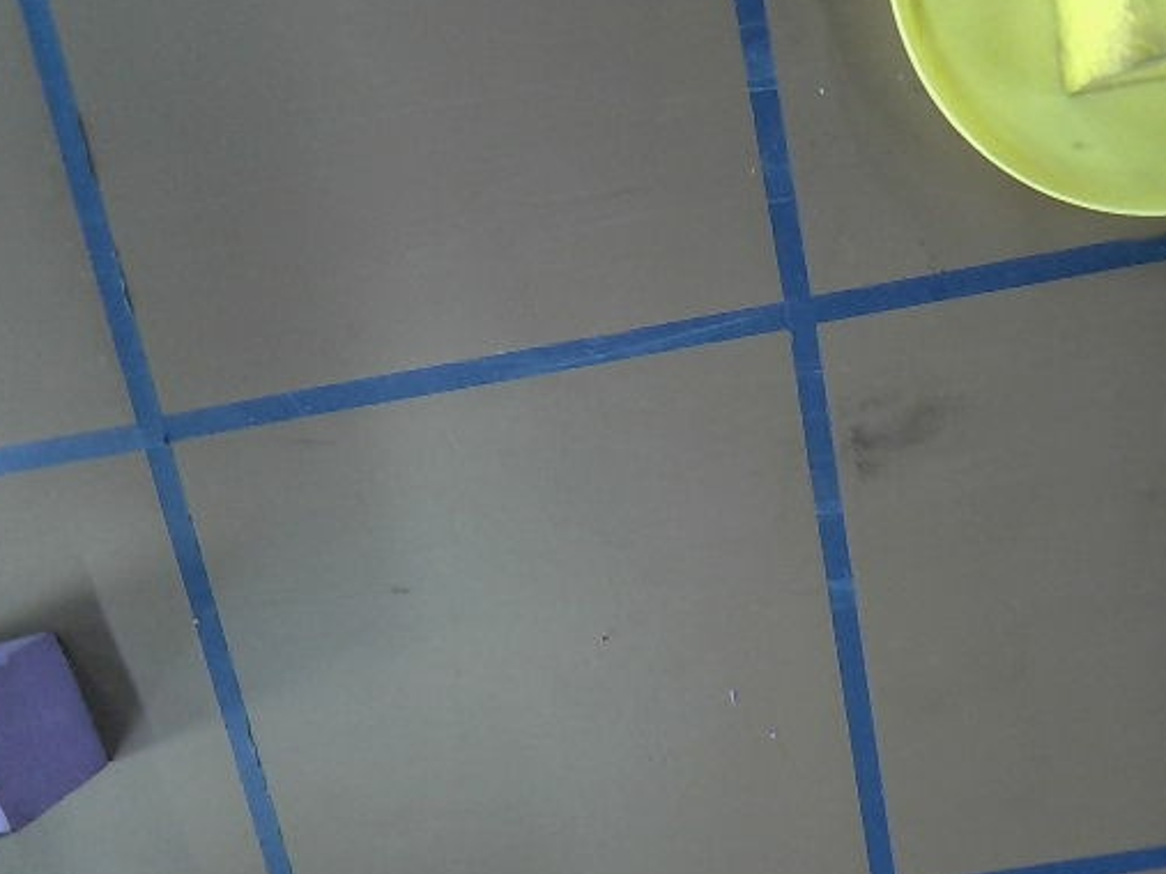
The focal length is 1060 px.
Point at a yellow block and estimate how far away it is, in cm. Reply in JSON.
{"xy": [1130, 26], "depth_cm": 30.4}
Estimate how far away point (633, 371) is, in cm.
39.1
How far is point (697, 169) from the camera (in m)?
0.37
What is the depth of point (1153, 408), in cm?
39.1
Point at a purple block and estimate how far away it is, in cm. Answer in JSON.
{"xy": [37, 746], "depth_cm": 39.5}
